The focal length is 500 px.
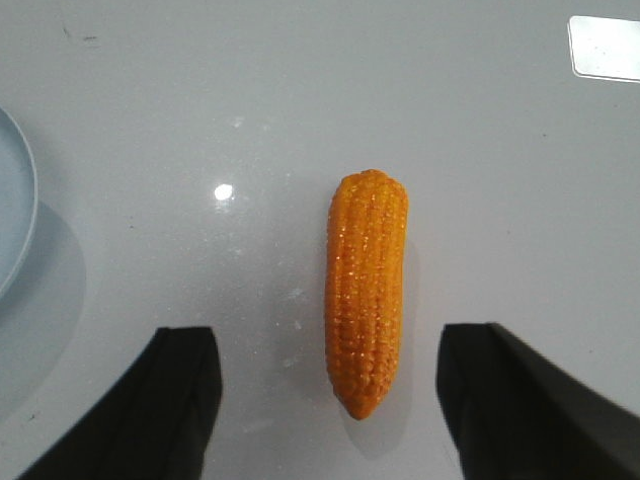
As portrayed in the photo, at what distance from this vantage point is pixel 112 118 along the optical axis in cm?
35.5

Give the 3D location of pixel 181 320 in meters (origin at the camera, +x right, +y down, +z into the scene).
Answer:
(-0.081, 0.047, 0.292)

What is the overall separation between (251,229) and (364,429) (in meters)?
0.136

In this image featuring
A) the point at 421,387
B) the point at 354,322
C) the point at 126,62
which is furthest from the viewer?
the point at 126,62

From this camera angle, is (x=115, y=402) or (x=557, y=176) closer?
(x=115, y=402)

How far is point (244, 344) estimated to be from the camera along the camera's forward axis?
0.940 ft

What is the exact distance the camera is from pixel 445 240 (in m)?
0.316

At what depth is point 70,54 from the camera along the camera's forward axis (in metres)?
0.382

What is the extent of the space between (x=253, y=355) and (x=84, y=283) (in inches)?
4.43

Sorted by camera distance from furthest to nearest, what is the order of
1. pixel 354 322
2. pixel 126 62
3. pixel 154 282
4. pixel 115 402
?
pixel 126 62, pixel 154 282, pixel 354 322, pixel 115 402

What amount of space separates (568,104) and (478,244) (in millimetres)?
138

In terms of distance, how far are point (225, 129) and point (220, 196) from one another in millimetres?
56

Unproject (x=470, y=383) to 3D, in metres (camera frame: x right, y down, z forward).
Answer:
(0.028, 0.026, 0.093)

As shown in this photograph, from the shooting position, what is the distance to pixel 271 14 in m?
0.402

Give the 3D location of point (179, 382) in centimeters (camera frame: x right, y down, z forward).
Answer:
(-2.5, 2.5, 8.9)

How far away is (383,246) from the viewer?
0.888 feet

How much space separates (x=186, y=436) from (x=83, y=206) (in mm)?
279

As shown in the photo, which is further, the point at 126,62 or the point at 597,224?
the point at 126,62

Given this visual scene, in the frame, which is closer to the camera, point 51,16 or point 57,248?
point 57,248

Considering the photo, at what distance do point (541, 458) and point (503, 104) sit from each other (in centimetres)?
33.0

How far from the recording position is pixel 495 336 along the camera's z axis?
102 millimetres

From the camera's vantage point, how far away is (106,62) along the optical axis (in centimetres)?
37.8

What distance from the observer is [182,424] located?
0.082 metres
